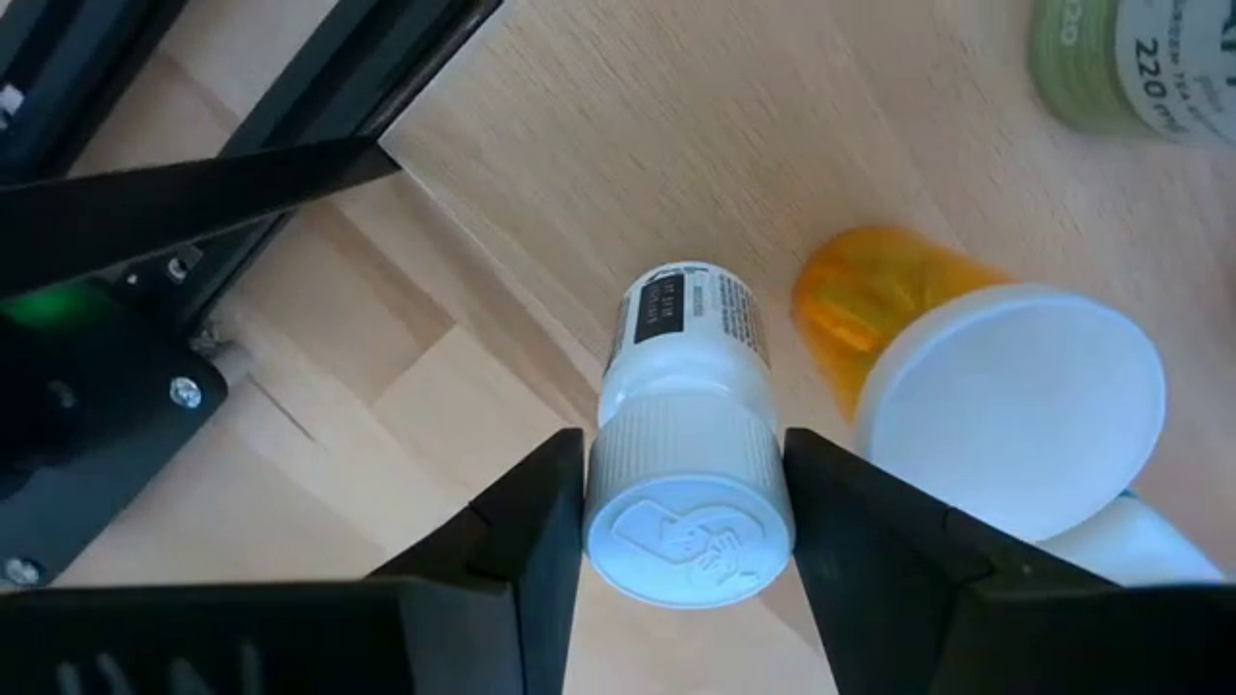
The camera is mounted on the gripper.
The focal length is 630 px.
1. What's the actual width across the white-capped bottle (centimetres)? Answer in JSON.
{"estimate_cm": 3}
